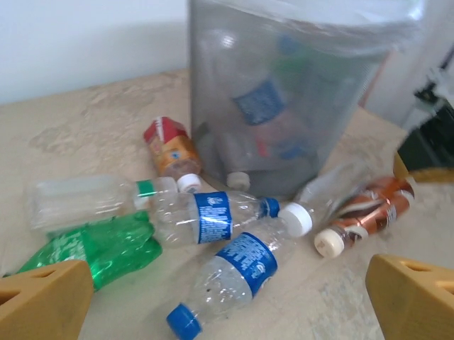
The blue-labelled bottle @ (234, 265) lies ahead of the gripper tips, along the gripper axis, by 12.6 cm.
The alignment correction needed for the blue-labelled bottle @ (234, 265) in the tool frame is 0.8 cm to the right and 12.7 cm down.
